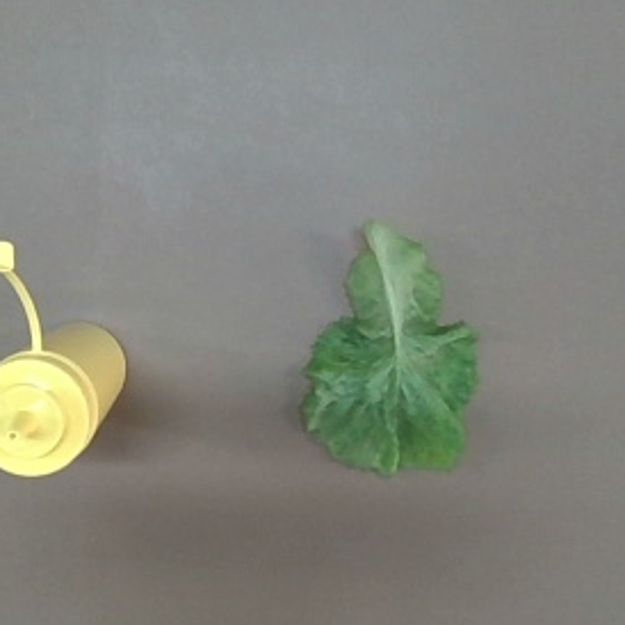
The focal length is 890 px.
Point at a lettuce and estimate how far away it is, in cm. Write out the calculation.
Location: (388, 368)
Edges: (356, 469), (440, 279)
Span in the image = sqrt((440 - 356)^2 + (469 - 279)^2) = 208 px
Actual span ≈ 14.0 cm
Depth = focal length * actual span / span in the image = 890 * 14.0 / 208 = 59.9 cm
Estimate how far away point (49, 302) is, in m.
0.604
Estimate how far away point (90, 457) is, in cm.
61.7
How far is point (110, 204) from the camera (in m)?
0.595
